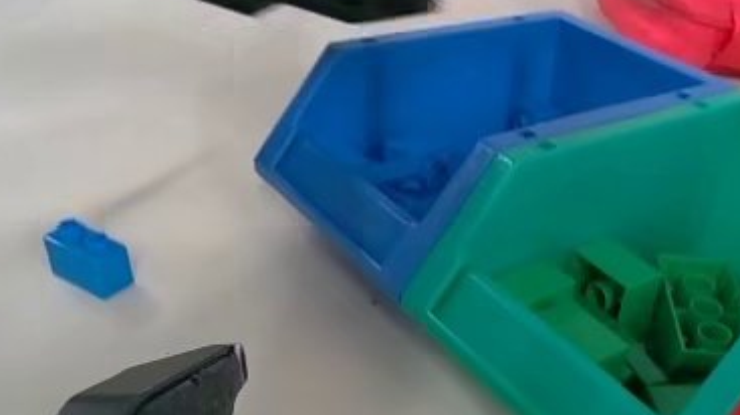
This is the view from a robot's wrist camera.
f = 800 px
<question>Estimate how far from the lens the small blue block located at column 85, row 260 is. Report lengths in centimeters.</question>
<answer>30.6 centimeters</answer>
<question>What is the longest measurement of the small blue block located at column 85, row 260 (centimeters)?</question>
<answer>3.7 centimeters</answer>
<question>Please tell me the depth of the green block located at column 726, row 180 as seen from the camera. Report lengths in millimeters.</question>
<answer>341 millimeters</answer>
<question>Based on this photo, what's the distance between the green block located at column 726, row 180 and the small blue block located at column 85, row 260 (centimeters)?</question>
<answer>26.3 centimeters</answer>
